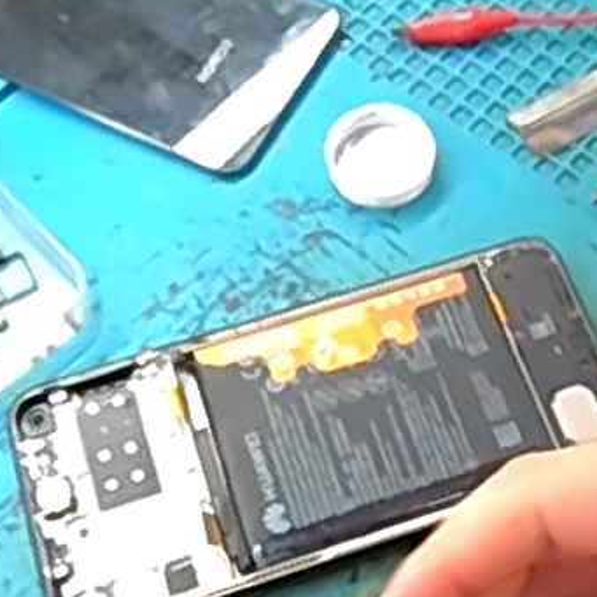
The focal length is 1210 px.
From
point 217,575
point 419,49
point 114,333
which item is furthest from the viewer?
point 419,49

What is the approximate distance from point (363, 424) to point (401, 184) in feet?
0.26

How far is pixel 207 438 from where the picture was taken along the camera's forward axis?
0.32 m

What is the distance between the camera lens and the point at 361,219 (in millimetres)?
358

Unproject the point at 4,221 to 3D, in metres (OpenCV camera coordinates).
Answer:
(-0.085, -0.022, 0.366)

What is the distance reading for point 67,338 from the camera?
0.35 metres

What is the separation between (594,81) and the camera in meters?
0.38

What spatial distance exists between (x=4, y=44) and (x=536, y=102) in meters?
0.17

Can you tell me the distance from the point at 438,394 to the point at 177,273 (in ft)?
0.28

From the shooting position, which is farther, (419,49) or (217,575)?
(419,49)

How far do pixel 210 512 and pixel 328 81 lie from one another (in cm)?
14.7

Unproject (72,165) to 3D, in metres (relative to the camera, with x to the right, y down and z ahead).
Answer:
(-0.067, -0.039, 0.375)

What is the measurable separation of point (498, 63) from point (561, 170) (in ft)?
0.15

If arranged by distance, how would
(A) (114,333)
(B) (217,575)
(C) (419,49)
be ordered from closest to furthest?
(B) (217,575) < (A) (114,333) < (C) (419,49)

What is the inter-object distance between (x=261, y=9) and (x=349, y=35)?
2.9 cm

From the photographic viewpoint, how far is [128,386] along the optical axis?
0.33m

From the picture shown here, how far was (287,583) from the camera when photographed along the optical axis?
305 millimetres

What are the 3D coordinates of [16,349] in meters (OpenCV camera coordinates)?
(-0.078, 0.015, 0.347)

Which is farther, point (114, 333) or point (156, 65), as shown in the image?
point (156, 65)

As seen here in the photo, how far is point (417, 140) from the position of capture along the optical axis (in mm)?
365

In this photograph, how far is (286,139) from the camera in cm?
37.5

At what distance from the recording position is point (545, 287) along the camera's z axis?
332mm

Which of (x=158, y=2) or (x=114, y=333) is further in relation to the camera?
(x=158, y=2)
